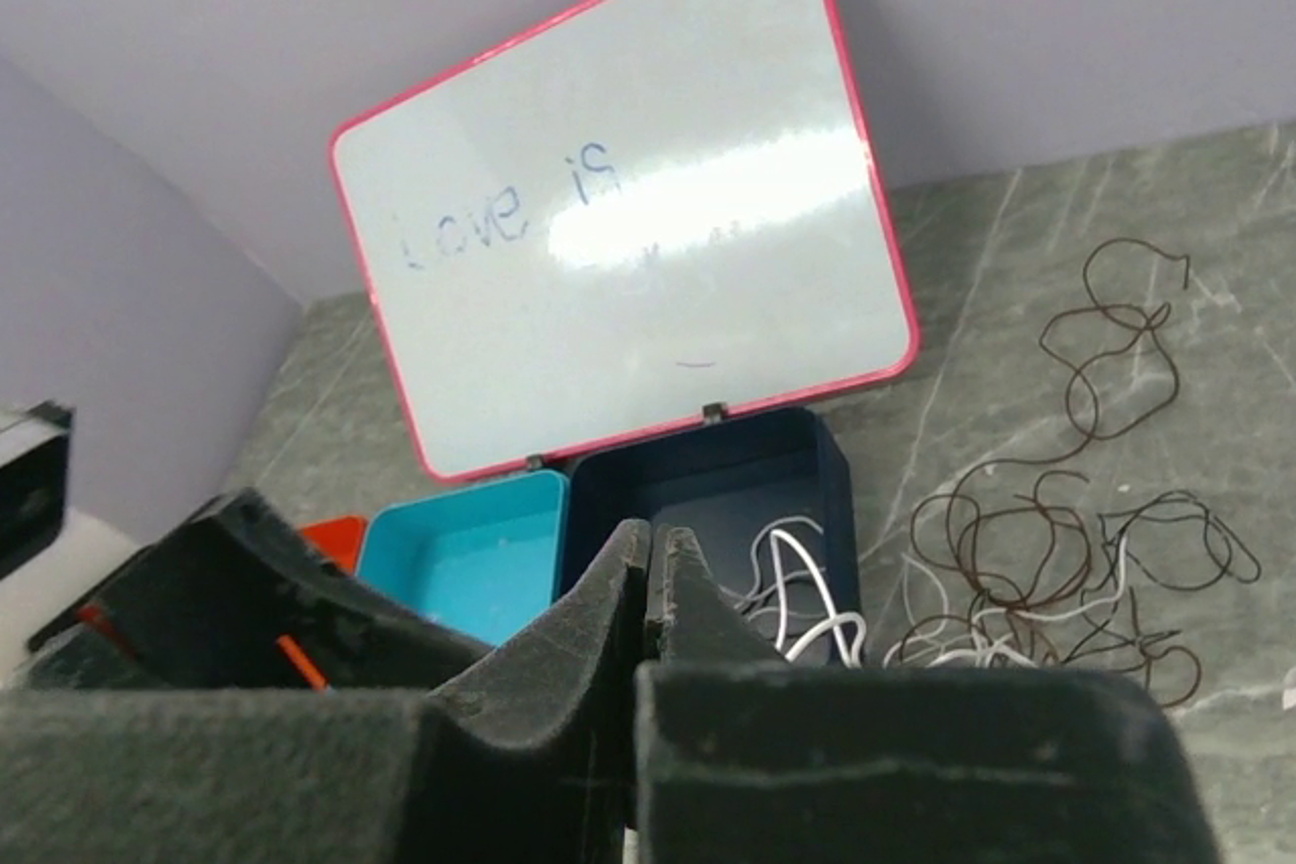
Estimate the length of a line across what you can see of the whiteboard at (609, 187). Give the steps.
Actual size ≈ 29.6 cm
Endpoints: (564, 15), (673, 429)
Size in pixels = √((673 - 564)² + (429 - 15)²) = 428 px
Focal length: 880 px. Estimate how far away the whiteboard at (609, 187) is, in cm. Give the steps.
Distance = focal length × actual size / size in pixels = 880 × 29.6 / 428 = 60.9 cm
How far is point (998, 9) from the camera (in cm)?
56.0
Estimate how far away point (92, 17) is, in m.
0.726
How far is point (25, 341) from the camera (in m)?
0.796
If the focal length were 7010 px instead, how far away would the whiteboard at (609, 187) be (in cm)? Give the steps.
Distance = focal length × actual size / size in pixels = 7010 × 29.6 / 428 = 484.8 cm
